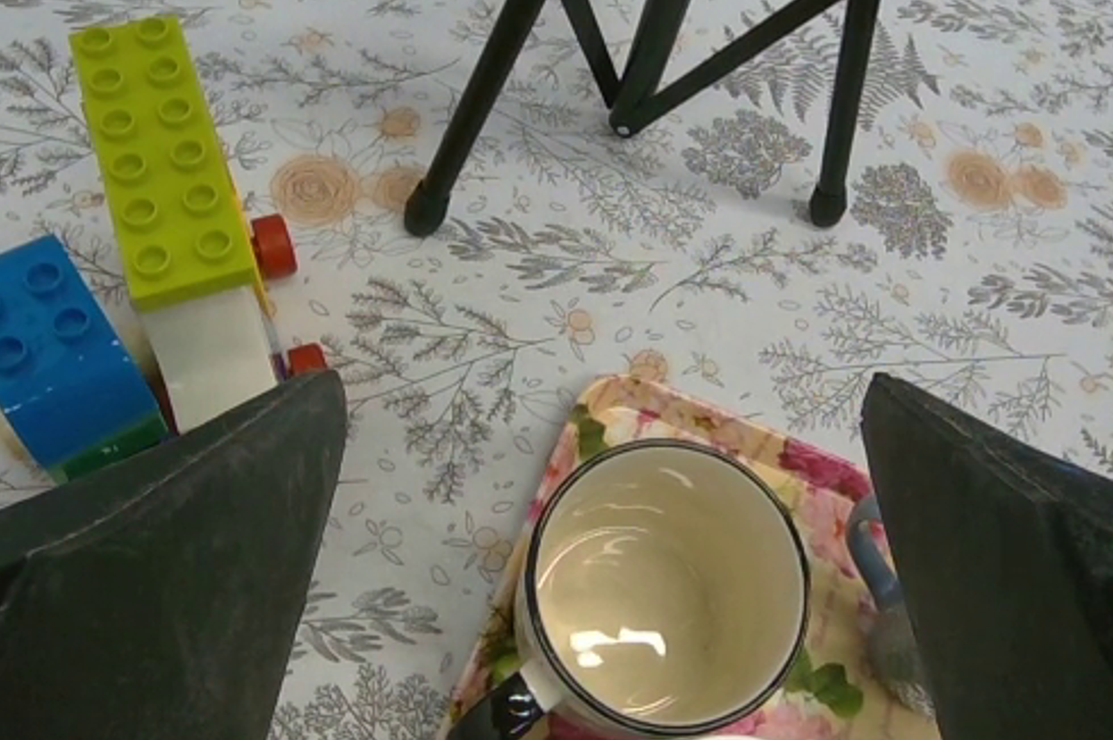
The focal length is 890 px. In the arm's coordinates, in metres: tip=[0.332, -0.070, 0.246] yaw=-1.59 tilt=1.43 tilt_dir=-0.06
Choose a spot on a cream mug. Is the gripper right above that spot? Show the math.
Cream mug: pixel (664, 575)
Where the gripper would land: (470, 636)
Gap right in the picture ≈ 0.074 m
Gap up in the picture ≈ 0.025 m
Picture right, in the arm's axes = (cos(yaw), sin(yaw)) = (cos(-1.59), sin(-1.59)) = (-0.019, -1.000)
Picture up, in the arm's axes = (-sin(yaw), cos(yaw)) = (1.000, -0.019)
Move = gap right × picture right + gap up × picture up = 0.074 × (-0.019, -1.000) + 0.025 × (1.000, -0.019) = (0.024, -0.074) m
Goal = tip + move = (0.332, -0.070) + (0.024, -0.074) = (0.356, -0.144) m
Distance to move = √(0.024² + (-0.074)²) = 0.078 m
Lined up (within 0.02 m)? 0.078 ≥ 0.02, so no
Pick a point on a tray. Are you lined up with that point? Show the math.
Tray: pixel (830, 713)
Where the gripper would land: (470, 636)
Gap right in the picture ≈ 0.141 m
Gap up in the picture ≈ -0.023 m
Picture right, in the arm's axes = (cos(yaw), sin(yaw)) = (cos(-1.59), sin(-1.59)) = (-0.019, -1.000)
Picture up, in the arm's axes = (-sin(yaw), cos(yaw)) = (1.000, -0.019)
Move = gap right × picture right + gap up × picture up = 0.141 × (-0.019, -1.000) + (-0.023) × (1.000, -0.019) = (-0.026, -0.141) m
Goal = tip + move = (0.332, -0.070) + (-0.026, -0.141) = (0.306, -0.211) m
Distance to move = √((-0.026)² + (-0.141)²) = 0.143 m
Lined up (within 0.02 m)? 0.143 ≥ 0.02, so no
